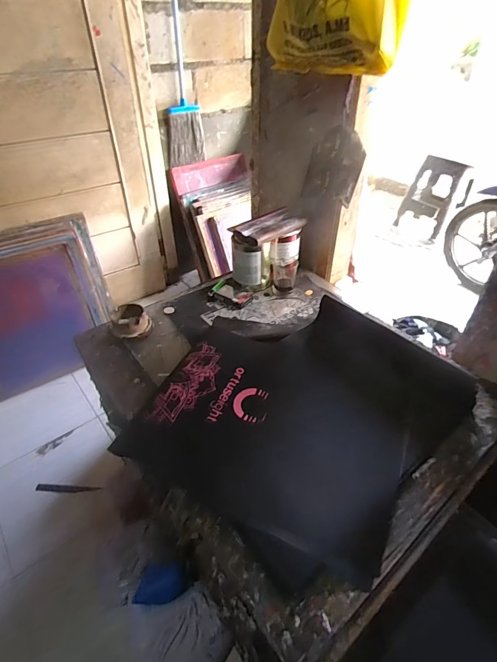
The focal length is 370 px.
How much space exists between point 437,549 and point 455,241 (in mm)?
1919

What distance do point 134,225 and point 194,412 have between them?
137.4 centimetres

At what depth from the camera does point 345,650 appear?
1.505ft

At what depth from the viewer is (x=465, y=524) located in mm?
550

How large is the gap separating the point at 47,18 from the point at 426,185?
6.939ft

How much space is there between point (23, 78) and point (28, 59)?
65 mm

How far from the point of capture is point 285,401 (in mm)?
724

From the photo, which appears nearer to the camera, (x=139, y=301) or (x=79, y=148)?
(x=79, y=148)

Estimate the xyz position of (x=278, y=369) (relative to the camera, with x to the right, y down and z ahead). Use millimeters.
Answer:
(62, 79, 769)

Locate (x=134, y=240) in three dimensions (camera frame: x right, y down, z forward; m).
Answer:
(-0.576, -0.460, 1.853)

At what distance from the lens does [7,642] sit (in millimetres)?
1038

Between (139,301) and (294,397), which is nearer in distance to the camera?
(294,397)

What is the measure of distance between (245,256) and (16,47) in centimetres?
116.0

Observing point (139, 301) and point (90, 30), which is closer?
point (90, 30)

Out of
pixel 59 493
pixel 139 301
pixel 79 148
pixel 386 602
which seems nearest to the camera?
pixel 386 602

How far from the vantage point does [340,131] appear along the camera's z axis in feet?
2.813

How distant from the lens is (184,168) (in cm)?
190.5

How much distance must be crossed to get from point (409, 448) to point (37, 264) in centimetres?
144.8

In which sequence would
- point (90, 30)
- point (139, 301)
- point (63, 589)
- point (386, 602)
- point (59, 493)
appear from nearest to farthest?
1. point (386, 602)
2. point (63, 589)
3. point (59, 493)
4. point (90, 30)
5. point (139, 301)

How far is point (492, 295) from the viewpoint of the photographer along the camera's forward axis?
30.11 inches

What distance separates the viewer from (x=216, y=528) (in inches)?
22.16

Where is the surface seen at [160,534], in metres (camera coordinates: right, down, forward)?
(-0.251, 0.577, 1.056)

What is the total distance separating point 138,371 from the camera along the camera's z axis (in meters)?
0.815
